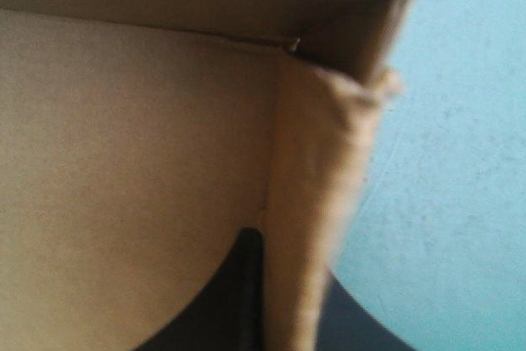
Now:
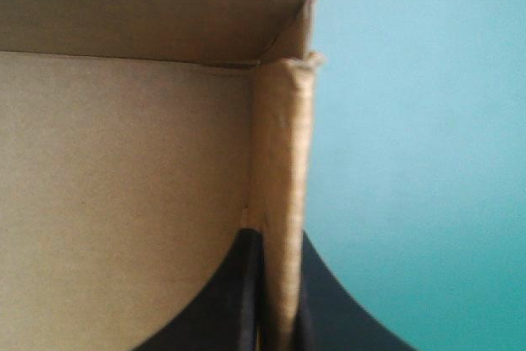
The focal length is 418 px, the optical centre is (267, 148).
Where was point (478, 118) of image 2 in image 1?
out of view
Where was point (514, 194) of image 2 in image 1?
out of view
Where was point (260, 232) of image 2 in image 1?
on the gripper
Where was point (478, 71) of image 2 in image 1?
out of view
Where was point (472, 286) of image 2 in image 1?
out of view
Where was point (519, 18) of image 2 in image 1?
out of view
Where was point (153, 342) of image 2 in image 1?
on the gripper
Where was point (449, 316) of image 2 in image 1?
out of view
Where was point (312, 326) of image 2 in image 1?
on the gripper
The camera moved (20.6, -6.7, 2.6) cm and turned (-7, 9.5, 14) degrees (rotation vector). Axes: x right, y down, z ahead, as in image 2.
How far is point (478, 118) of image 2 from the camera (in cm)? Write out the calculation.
In image 1: out of view, so can't triangulate
Estimated depth ≈ 21.3 cm
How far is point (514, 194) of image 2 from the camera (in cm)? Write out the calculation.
In image 1: out of view, so can't triangulate
Estimated depth ≈ 22.1 cm
